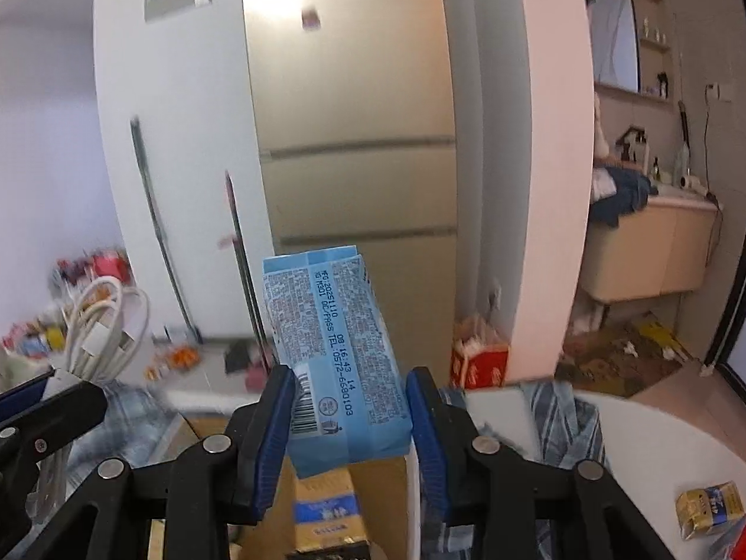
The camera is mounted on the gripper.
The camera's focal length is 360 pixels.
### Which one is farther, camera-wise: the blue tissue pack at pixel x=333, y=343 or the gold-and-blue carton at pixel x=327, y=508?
the gold-and-blue carton

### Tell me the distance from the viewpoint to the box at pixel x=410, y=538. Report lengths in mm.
~231 millimetres

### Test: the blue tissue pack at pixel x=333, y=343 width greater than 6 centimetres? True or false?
false

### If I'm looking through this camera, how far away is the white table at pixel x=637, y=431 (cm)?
~29.1 centimetres

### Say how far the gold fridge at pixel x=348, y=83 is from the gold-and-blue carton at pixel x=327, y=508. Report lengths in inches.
~34.7 inches

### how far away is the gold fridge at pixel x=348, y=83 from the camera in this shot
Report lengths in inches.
~32.0 inches

